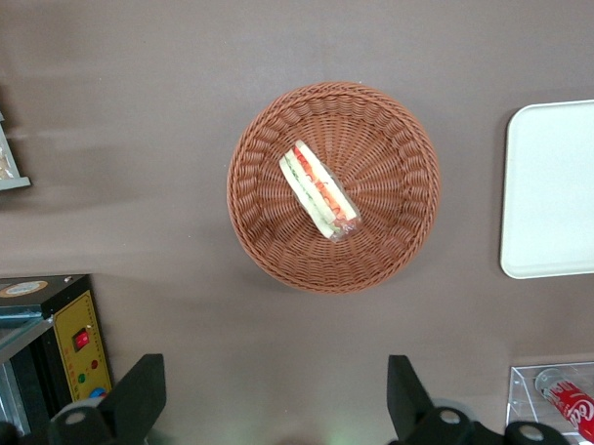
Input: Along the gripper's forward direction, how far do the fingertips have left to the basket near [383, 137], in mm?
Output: 404 millimetres.
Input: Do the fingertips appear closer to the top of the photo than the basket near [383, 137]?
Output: No.
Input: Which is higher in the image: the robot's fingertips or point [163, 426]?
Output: The robot's fingertips.
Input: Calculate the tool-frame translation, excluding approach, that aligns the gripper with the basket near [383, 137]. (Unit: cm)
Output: 12.3 centimetres right, 13.3 centimetres up.
